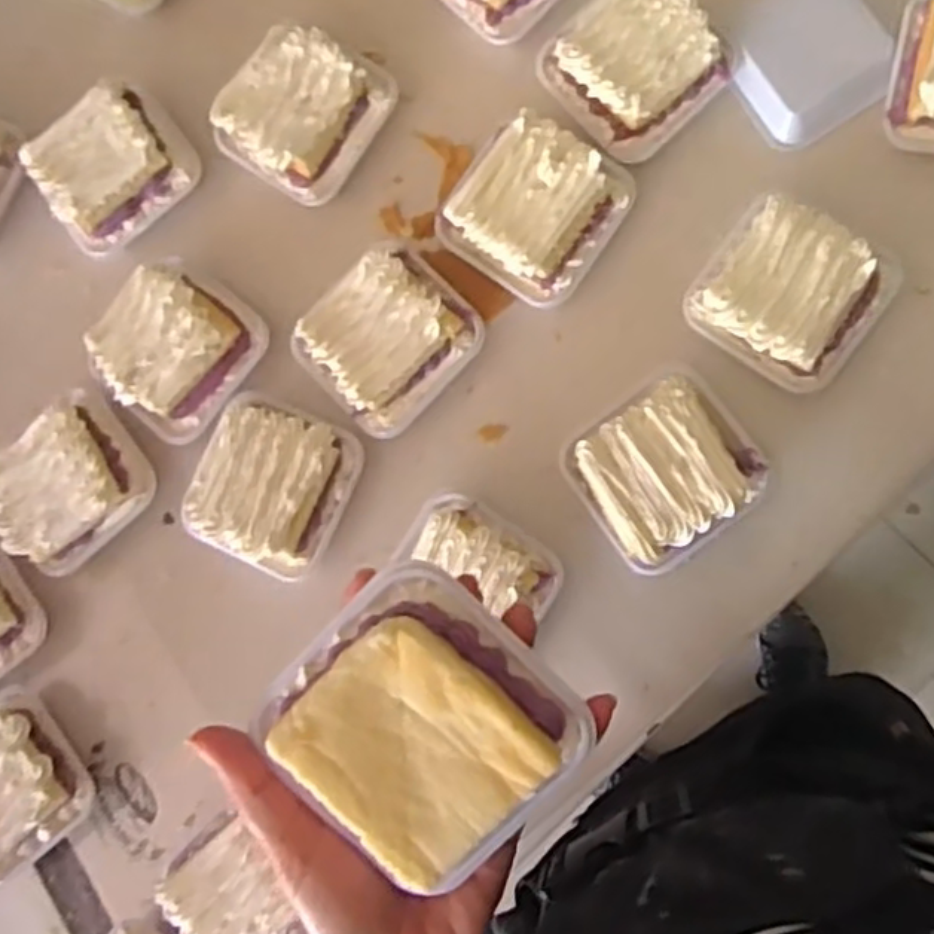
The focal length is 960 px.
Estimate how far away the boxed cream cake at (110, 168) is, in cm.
62.1
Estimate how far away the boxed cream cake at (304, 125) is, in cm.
60.6
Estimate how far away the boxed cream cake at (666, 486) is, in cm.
55.5
